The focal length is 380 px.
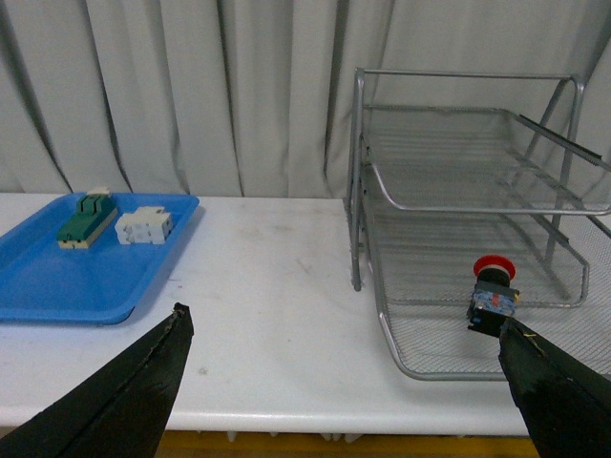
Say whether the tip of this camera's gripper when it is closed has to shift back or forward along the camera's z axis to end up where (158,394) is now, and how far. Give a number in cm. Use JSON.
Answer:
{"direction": "back", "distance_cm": 1.9}

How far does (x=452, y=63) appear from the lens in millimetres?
601

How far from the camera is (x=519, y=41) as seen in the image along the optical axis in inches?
22.89

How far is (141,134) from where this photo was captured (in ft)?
2.220

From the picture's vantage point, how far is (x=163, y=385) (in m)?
0.085

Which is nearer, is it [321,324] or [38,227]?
[321,324]

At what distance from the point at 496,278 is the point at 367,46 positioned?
409mm

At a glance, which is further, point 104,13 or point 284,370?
point 104,13

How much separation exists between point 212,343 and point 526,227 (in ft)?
1.806

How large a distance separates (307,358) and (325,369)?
0.023 meters

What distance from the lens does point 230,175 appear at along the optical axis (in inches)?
28.39

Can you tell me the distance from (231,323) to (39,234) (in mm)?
397

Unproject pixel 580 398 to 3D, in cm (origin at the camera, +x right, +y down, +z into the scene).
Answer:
(5.3, 3.2, 7.3)

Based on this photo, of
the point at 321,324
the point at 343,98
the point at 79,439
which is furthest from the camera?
the point at 343,98

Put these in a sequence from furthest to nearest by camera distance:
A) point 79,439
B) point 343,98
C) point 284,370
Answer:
point 343,98
point 284,370
point 79,439

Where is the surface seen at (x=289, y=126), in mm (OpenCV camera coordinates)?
(-27, -187, 661)

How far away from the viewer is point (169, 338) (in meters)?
0.086

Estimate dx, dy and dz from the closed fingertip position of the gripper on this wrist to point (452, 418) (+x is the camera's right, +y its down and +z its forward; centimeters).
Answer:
(12.9, 15.0, 25.1)

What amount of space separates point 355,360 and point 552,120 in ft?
1.545

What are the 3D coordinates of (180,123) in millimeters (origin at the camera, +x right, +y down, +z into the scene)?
(-214, -191, 654)

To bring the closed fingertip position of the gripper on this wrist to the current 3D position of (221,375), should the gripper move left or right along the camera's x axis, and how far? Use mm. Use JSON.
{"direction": "left", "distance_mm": 96}

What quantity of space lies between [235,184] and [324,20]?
1.064 feet

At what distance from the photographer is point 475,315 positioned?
33.2cm

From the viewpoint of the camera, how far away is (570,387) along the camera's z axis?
7.5 centimetres

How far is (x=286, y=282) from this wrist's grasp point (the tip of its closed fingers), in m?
0.429

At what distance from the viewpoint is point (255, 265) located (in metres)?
0.560

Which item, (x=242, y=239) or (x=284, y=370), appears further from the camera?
(x=242, y=239)
